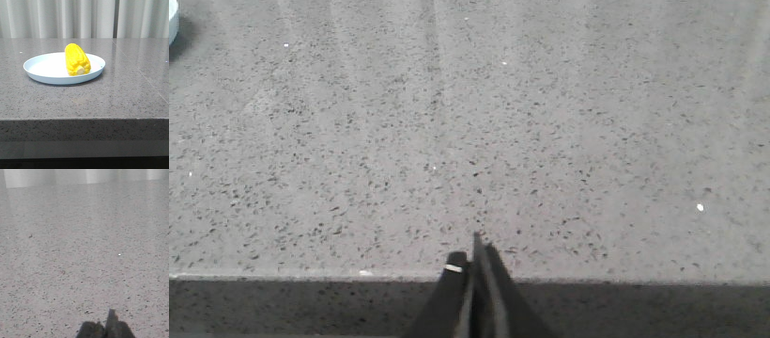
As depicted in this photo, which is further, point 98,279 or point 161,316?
point 98,279

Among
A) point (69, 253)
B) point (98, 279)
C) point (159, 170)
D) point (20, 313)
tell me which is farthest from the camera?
point (159, 170)

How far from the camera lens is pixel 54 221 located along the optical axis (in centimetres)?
51.1

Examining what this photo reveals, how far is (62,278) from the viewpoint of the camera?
336 millimetres

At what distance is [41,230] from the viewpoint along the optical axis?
476 mm

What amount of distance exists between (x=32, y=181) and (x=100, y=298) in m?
0.519

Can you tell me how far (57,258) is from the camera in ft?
1.251

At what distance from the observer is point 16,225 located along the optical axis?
0.503m

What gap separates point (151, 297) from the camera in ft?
0.947

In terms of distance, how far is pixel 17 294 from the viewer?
1.031 ft

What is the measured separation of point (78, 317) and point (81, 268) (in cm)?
9.3

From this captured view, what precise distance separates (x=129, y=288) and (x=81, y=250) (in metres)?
0.110

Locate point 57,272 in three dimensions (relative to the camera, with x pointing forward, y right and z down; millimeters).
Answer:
(350, -28, 19)

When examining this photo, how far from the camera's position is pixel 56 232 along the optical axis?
0.464 metres

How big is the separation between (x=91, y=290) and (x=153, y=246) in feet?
0.397

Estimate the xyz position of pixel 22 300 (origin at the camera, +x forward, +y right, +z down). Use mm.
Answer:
(303, -55, 42)

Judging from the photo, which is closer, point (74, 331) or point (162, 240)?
point (74, 331)

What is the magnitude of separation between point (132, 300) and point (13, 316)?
10.0 cm

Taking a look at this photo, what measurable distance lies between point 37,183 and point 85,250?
1.328ft

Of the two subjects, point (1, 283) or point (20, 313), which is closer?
point (20, 313)

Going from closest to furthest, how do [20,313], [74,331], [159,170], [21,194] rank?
1. [74,331]
2. [20,313]
3. [21,194]
4. [159,170]

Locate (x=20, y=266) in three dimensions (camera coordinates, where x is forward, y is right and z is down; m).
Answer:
(0.372, -0.069, 0.014)

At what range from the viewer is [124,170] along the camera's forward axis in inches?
29.72
